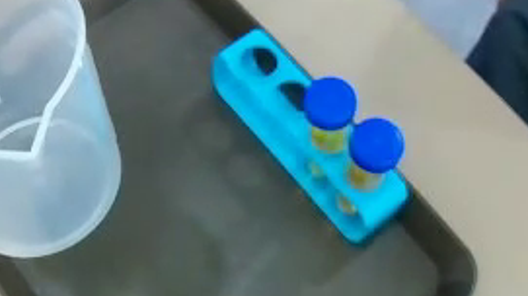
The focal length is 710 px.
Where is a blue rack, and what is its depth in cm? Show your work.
Pixel: (260, 82)
Opposite edges: (226, 47), (387, 221)
Size in pixels = √((387 - 226)² + (221 - 47)²) = 237 px
Actual size ≈ 17.6 cm
Depth = focal length · actual size / size in pixels = 710 · 17.6 / 237 = 52.7 cm
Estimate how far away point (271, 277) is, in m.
0.519
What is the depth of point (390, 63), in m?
0.574
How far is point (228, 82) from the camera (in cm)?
53.0
